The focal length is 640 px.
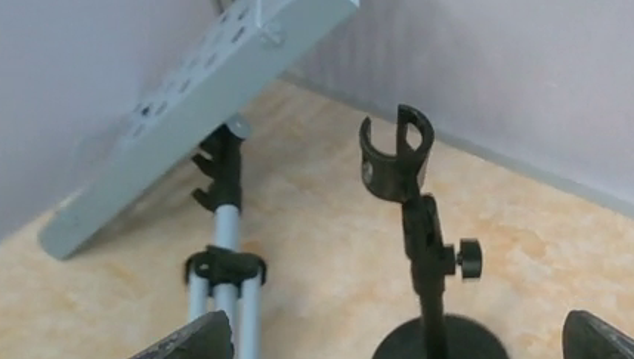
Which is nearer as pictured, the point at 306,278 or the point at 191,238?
the point at 306,278

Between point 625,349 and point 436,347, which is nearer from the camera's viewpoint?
point 625,349

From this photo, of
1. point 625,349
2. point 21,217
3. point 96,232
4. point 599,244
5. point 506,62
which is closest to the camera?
point 625,349

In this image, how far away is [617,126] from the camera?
570 mm

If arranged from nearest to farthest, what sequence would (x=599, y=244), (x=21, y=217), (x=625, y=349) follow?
1. (x=625, y=349)
2. (x=599, y=244)
3. (x=21, y=217)

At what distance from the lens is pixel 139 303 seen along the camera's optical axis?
61.2 centimetres

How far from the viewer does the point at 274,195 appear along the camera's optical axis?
692 mm

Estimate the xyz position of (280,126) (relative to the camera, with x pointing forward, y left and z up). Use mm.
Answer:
(784, 41, 62)

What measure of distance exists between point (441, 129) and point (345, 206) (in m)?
0.161

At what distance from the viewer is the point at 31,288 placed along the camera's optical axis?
2.142 feet

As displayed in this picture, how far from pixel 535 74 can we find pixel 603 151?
101mm

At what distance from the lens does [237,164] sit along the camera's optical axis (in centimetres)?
60.3

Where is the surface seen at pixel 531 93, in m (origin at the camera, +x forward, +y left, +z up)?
(0.623, -0.214, 0.086)

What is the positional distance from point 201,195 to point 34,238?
0.223 meters

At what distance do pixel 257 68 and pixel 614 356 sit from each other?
42.8 centimetres

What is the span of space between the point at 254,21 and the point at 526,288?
31.6 cm

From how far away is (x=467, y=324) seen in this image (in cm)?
49.7

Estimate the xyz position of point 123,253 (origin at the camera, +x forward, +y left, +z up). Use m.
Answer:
(0.667, 0.190, -0.075)

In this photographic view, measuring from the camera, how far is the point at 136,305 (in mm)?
610

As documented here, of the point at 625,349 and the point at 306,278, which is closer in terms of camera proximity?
the point at 625,349

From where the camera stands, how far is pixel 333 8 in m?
0.471

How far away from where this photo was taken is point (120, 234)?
691 millimetres

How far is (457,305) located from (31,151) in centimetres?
51.5
